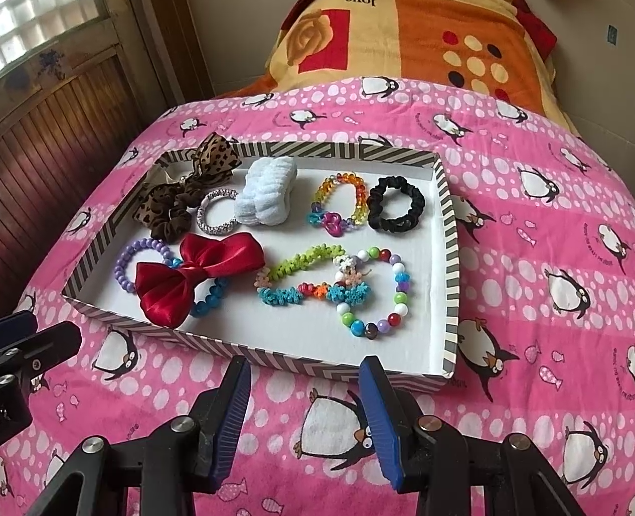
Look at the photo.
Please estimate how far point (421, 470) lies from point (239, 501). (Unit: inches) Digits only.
5.7

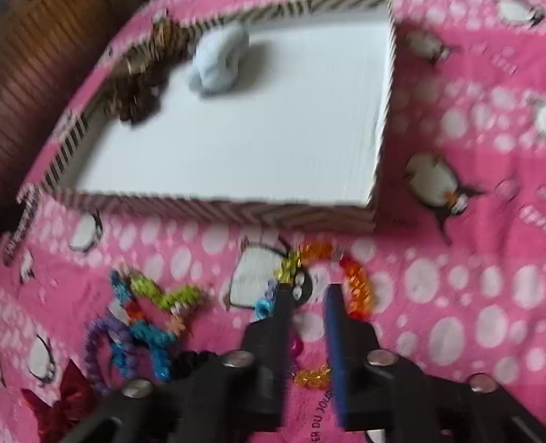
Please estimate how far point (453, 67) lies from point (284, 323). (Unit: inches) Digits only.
9.2

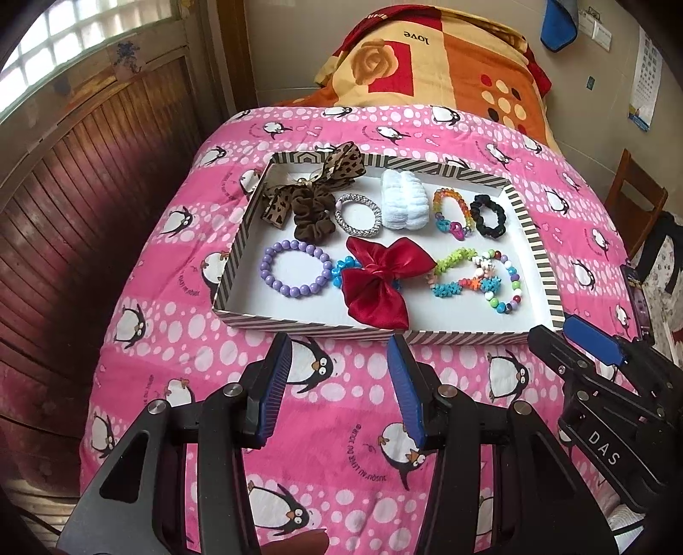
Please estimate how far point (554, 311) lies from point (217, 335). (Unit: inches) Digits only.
13.1

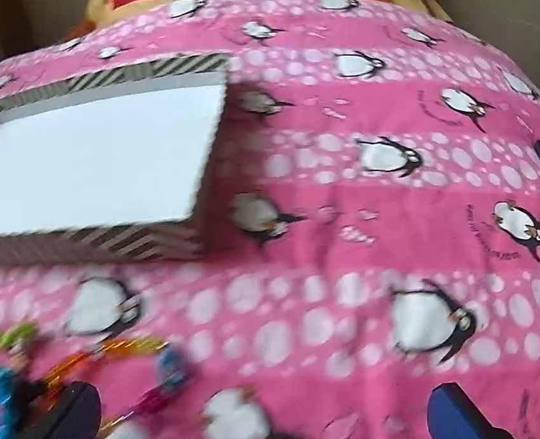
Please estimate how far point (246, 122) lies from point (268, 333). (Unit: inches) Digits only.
7.8

